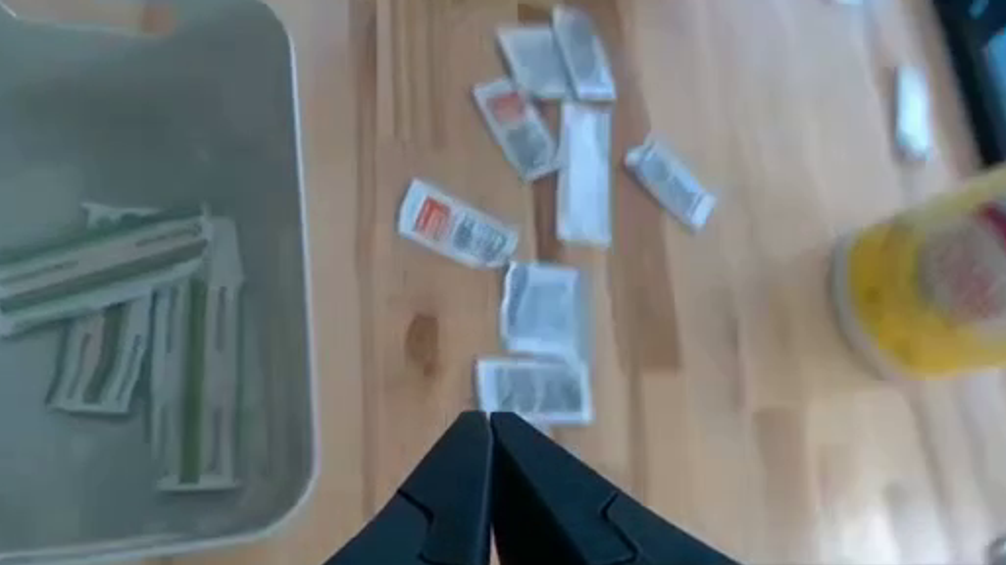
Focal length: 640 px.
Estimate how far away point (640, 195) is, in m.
0.378
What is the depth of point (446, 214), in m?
0.329
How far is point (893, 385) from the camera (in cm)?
40.7
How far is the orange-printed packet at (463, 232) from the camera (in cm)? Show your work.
Real span ≈ 6.2 cm
Endpoints: (403, 203), (510, 256)
Span in the image = √((510 − 403)² + (256 − 203)²) = 119 px
Distance = focal length × real span / span in the image = 640 × 6.2 / 119 = 33.3 cm
